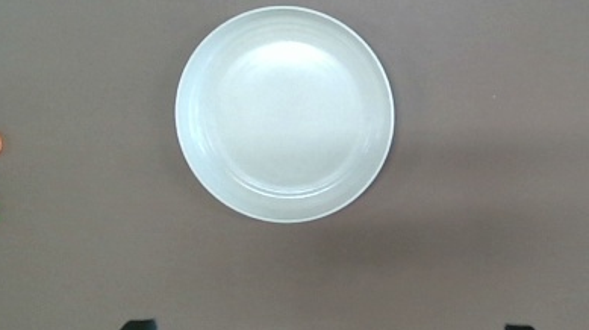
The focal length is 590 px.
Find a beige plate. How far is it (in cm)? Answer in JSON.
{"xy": [285, 114], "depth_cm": 55.1}
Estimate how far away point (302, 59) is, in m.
0.54
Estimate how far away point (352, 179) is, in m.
0.55
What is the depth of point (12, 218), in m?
0.57
